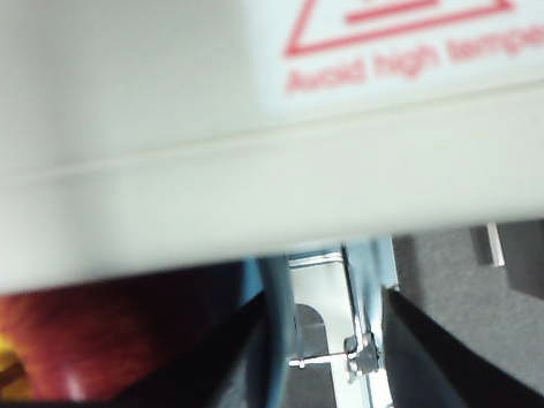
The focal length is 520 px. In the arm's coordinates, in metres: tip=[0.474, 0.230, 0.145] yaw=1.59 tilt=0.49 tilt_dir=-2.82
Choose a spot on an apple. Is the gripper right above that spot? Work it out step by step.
Apple: pixel (75, 342)
Going straight down, the gripper lands at: (367, 280)
Error right in the image ≈ -0.058 m
Error up in the image ≈ -0.010 m
Image right, in the arm's axes = (cos(yaw), sin(yaw)) = (cos(1.59), sin(1.59)) = (-0.019, 1.000)
Image up, in the arm's axes = (-sin(yaw), cos(yaw)) = (-1.000, -0.019)
Move = error right · image right + error up · image up = -0.058 · (-0.019, 1.000) + (-0.010) · (-1.000, -0.019) = (0.011, -0.058) m
Goal = tip + move = (0.474, 0.230) + (0.011, -0.058) = (0.485, 0.172) m
Distance to move = √(0.011² + (-0.058)²) = 0.059 m
Lined up (within 0.02 m)? 0.059 ≥ 0.02, so no
